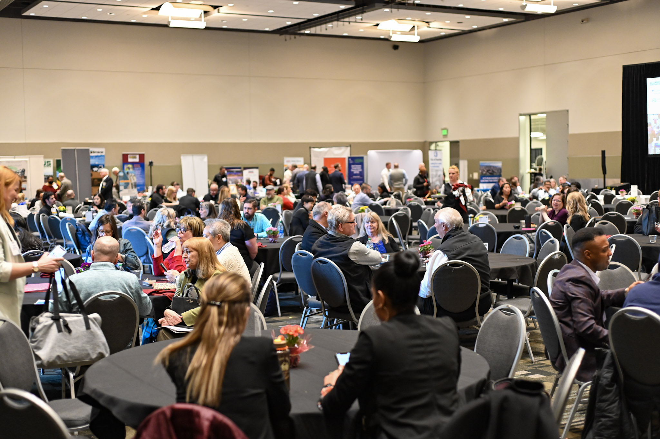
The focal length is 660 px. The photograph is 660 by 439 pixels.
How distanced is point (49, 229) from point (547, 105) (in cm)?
1462

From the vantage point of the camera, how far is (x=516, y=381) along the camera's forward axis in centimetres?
194

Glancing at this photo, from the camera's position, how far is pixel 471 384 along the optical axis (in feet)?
8.06

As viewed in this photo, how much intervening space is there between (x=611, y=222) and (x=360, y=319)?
222 inches

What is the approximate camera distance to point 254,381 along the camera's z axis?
204 cm

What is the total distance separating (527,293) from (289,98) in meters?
16.9

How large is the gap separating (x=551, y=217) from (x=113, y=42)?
49.4ft

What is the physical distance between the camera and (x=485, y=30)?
21.1 m

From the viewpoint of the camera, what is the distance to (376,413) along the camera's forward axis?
7.08ft

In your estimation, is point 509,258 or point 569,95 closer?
point 509,258

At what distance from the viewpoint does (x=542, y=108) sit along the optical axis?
19641mm

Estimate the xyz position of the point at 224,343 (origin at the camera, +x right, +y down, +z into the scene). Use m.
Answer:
(-0.32, 0.38, 2.03)

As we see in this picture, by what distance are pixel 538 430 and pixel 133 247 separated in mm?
6384

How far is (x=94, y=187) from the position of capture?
1762 cm

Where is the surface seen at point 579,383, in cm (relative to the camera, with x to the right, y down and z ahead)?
(132, 87, 348)

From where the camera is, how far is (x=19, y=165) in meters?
16.8

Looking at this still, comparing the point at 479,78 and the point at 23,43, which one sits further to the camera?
the point at 479,78

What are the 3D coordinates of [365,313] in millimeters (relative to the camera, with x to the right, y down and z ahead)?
(190, 502, 3514)

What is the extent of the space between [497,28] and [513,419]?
20588mm

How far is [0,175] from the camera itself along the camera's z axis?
3229 millimetres

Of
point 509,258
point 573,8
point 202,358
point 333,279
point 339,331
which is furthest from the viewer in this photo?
point 573,8

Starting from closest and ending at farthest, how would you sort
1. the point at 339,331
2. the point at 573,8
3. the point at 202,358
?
1. the point at 202,358
2. the point at 339,331
3. the point at 573,8

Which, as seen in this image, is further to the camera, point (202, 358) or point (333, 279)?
point (333, 279)
